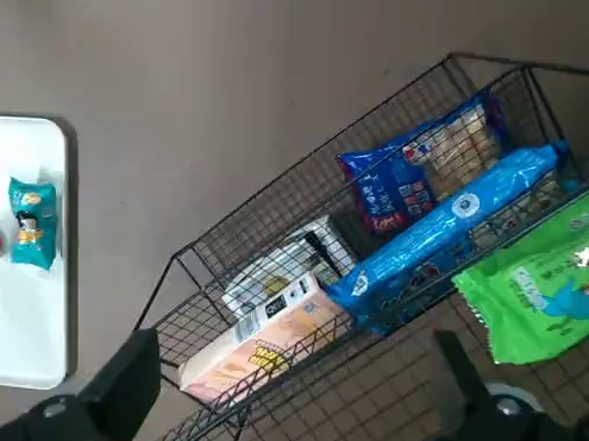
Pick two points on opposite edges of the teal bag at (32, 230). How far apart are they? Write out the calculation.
Physical size: about 10.3 cm
Edge pixels: (31, 185), (34, 264)
Apparent size = sqrt((34 - 31)^2 + (264 - 185)^2) = 79 px
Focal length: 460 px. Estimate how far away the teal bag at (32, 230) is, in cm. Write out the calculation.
Depth = focal length * physical size / apparent size = 460 * 10.3 / 79 = 60.0 cm
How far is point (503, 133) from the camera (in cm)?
51.4
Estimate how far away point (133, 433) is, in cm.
12.0
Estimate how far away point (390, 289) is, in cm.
38.5
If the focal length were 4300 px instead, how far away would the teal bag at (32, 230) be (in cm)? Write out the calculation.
Depth = focal length * physical size / apparent size = 4300 * 10.3 / 79 = 560.6 cm
